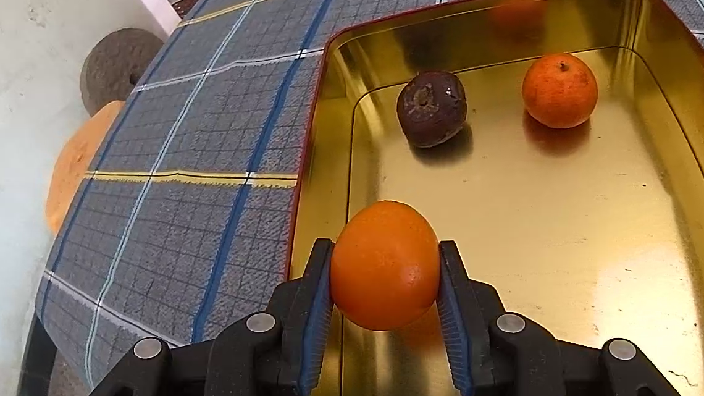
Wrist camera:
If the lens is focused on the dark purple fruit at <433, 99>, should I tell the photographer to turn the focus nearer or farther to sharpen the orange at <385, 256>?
nearer
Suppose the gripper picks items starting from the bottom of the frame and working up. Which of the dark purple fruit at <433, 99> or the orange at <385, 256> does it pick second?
the dark purple fruit
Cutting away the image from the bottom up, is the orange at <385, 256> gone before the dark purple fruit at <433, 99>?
yes
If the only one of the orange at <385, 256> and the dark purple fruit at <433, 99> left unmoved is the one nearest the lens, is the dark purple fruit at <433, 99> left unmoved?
no
